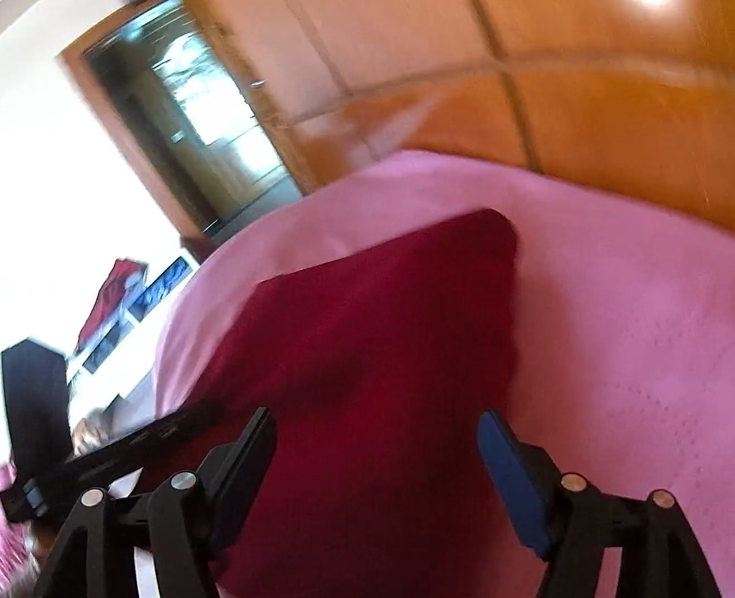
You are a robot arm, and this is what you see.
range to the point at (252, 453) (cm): 9.0
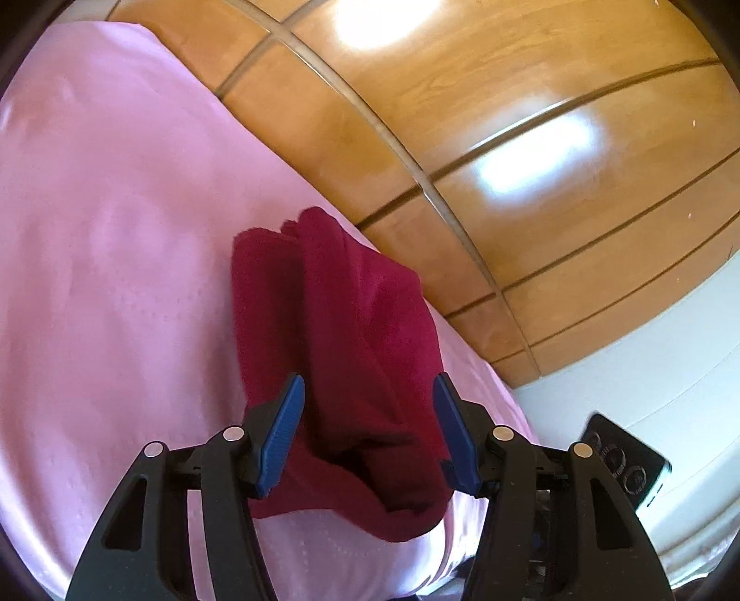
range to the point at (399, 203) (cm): 53.7
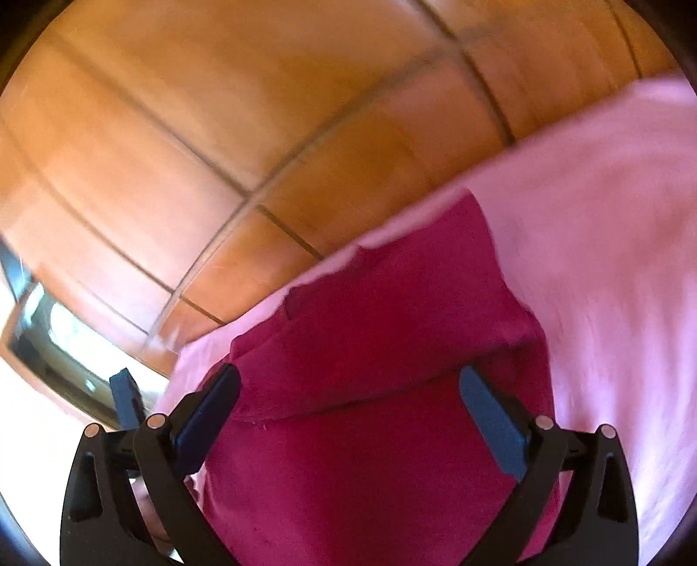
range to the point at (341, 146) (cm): 34.4
